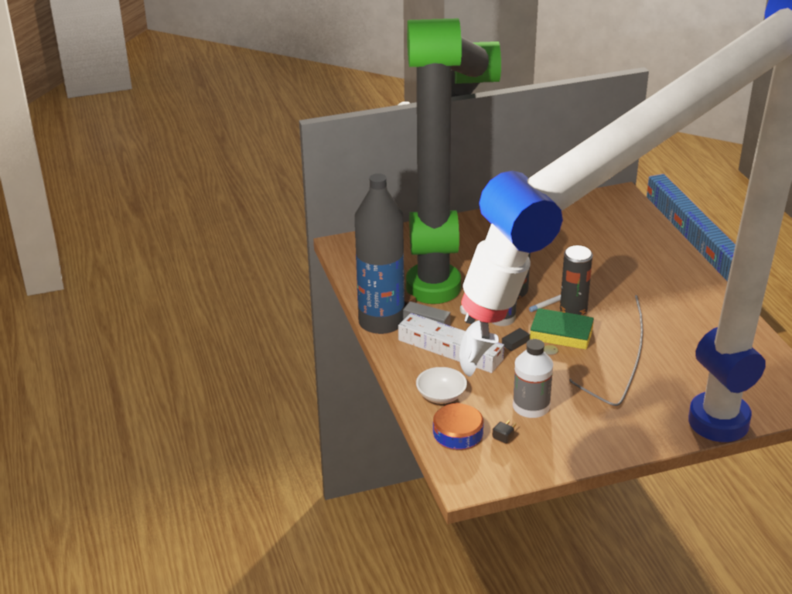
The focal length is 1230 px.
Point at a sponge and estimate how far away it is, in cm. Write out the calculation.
Pixel: (561, 328)
Endpoints: (532, 323), (591, 333)
Size in the image = √((591 − 532)² + (333 − 323)²) = 60 px
True size ≈ 10.9 cm
Distance from the camera = focal length × true size / size in the image = 1230 × 10.9 / 60 = 223.4 cm
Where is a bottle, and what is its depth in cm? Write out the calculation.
Pixel: (380, 259)
Endpoints: (356, 253), (403, 253)
Size in the image = 403 − 356 = 47 px
True size ≈ 8.5 cm
Distance from the camera = focal length × true size / size in the image = 1230 × 8.5 / 47 = 222.4 cm
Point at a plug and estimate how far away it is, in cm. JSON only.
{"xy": [503, 431], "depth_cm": 204.4}
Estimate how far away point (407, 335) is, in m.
2.274
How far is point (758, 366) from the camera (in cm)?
198.2
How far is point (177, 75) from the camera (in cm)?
502.6
